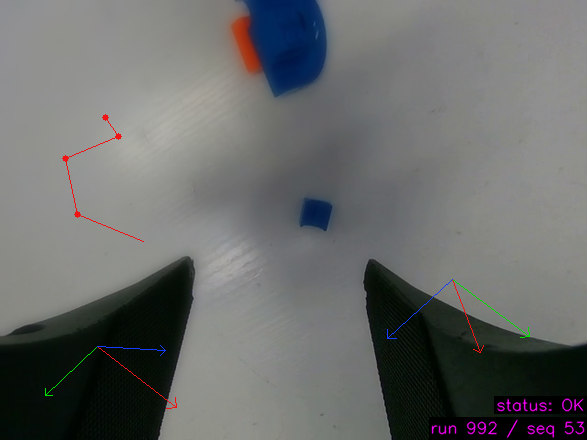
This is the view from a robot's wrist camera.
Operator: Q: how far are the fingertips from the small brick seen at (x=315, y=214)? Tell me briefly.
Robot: About 6.6cm.
